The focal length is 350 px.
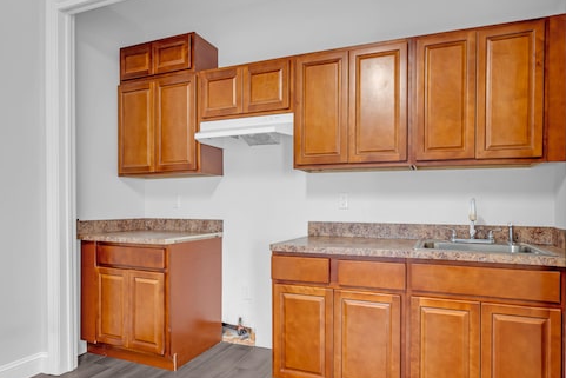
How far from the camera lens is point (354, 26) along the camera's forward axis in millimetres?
2641

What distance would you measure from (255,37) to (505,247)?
2.47m

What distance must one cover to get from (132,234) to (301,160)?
4.99 feet

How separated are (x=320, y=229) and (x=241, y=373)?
1.17m

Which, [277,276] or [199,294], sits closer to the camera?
[277,276]

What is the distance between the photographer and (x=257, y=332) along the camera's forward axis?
2.88m

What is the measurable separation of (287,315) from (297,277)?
0.25 meters

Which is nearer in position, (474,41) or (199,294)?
(474,41)

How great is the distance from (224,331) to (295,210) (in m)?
1.25

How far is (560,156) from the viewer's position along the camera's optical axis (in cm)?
169

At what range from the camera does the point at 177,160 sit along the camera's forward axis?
2.89 metres

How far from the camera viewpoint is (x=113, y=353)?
2797 millimetres

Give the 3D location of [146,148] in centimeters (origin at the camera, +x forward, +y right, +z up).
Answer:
(305, -112, 33)

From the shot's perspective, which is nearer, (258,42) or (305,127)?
(305,127)

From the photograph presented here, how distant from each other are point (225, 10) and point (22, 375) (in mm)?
3113

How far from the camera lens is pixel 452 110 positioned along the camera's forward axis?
1944 millimetres

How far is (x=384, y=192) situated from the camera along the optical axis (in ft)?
8.06

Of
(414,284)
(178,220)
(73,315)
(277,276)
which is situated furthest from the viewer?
(178,220)

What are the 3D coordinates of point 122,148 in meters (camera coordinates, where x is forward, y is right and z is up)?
(3.18, -1.37, 0.34)

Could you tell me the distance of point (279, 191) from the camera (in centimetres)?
285

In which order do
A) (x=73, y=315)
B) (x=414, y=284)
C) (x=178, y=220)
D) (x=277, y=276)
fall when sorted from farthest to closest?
1. (x=178, y=220)
2. (x=73, y=315)
3. (x=277, y=276)
4. (x=414, y=284)

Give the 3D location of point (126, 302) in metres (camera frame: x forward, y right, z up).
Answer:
(2.66, -1.15, -0.84)

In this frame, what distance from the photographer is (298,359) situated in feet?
6.74
